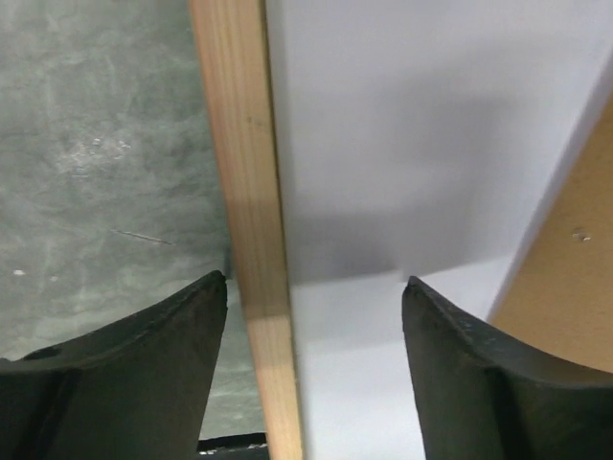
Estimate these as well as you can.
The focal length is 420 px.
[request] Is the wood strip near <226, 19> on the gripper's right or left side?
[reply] left
